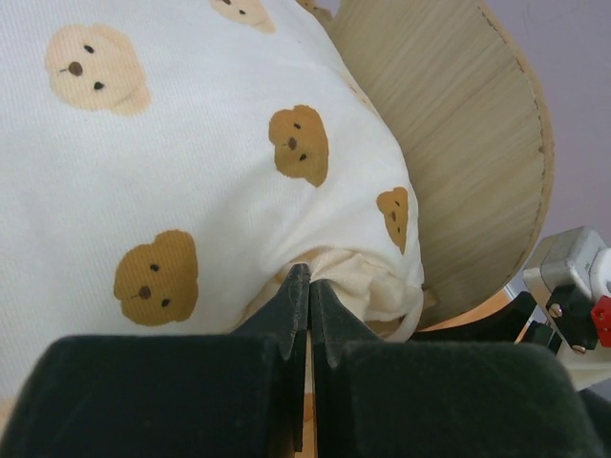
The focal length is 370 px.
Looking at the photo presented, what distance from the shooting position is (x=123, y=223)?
0.096 metres

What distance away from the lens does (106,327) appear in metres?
0.097

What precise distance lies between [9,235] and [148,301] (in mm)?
35

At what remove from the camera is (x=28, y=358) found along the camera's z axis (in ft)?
0.284

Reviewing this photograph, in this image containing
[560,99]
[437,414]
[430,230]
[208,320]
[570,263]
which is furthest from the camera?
[560,99]

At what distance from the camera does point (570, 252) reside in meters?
0.163

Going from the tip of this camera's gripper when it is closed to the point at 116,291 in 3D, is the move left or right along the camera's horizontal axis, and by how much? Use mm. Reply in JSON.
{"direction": "left", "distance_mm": 50}

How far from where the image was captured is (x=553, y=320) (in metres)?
0.165

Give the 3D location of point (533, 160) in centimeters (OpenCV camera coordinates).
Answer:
(12.4, -4.0, 20.6)

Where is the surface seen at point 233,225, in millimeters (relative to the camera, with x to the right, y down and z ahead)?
(-24, -2, 113)

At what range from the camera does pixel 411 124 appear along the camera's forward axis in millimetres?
269

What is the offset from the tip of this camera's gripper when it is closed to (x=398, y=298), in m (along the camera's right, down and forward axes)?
(0.033, 0.006, -0.011)

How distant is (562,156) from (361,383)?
0.601 m

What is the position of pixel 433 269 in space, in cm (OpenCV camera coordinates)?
(9.3, 2.8, 28.1)

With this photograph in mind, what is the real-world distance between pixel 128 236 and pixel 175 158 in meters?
0.025

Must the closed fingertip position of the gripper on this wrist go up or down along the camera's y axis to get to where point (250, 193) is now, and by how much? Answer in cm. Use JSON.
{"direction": "up", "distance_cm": 3.1}

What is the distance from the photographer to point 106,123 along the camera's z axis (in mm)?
97

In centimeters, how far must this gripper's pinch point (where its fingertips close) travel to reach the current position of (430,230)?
15.7

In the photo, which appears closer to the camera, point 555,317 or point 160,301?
point 160,301

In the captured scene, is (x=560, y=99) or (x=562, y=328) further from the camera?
(x=560, y=99)

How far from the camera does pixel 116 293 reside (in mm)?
97

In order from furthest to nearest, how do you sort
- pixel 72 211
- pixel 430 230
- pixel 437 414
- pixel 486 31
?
pixel 430 230 → pixel 486 31 → pixel 72 211 → pixel 437 414

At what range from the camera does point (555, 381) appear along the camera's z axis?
3.3 centimetres

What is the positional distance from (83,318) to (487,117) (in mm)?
227

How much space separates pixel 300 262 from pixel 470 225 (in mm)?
168

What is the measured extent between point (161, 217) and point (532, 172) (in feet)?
0.654

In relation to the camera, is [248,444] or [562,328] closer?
[248,444]
